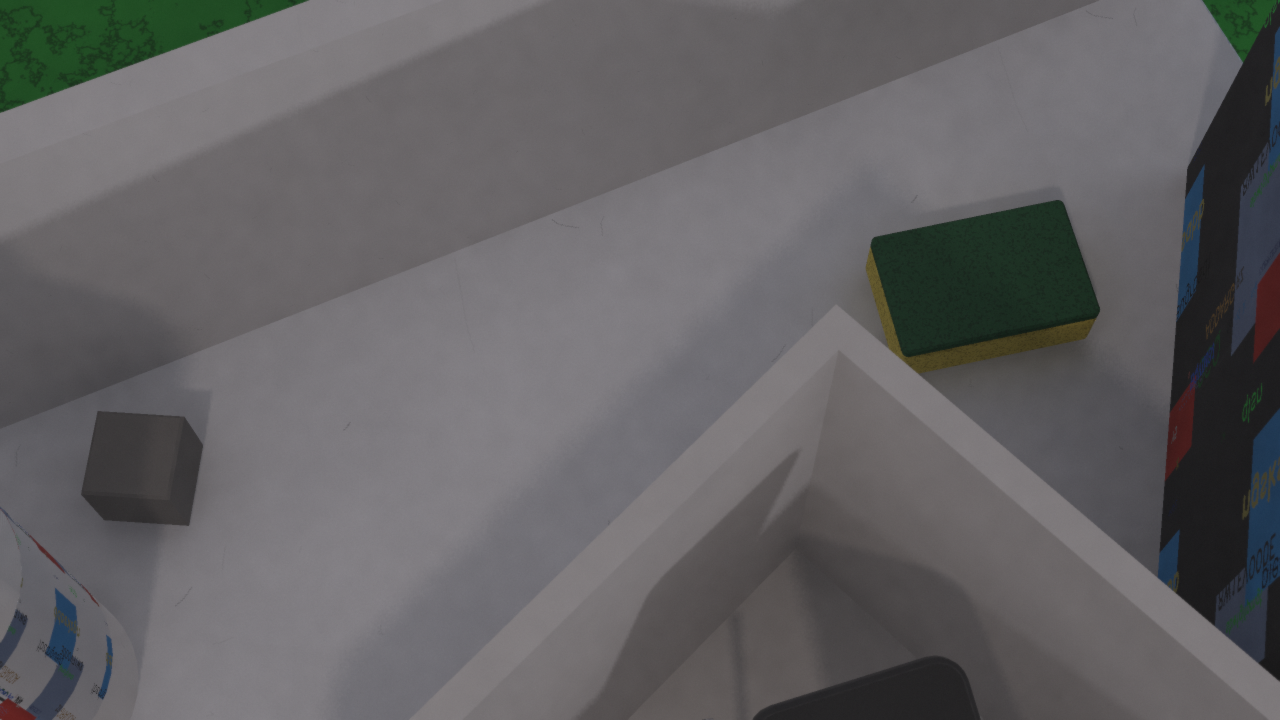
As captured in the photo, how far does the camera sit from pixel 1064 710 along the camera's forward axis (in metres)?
0.689

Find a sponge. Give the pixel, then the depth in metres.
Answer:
(982,287), 0.820 metres

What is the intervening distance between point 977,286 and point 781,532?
0.504 feet

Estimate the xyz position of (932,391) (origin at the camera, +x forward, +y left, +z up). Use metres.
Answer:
(0.597, -0.093, -0.010)

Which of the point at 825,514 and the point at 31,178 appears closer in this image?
the point at 31,178

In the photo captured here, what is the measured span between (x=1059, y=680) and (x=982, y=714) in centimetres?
10.6

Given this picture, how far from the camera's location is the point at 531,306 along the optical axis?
0.852 meters

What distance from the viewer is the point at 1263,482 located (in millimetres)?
650

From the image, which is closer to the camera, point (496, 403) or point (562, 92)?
point (562, 92)

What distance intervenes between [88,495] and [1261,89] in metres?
0.508

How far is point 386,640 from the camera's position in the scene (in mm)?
793

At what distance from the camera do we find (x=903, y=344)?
31.92 inches

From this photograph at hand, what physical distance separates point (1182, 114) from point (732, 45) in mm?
234

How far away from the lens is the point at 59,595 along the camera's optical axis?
688 millimetres

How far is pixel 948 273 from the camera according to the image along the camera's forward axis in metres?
0.823

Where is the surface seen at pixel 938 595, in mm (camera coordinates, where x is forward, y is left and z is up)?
(704, -112, -89)

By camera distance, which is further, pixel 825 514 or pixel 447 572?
pixel 447 572

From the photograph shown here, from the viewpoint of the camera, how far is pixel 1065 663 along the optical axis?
0.652 m
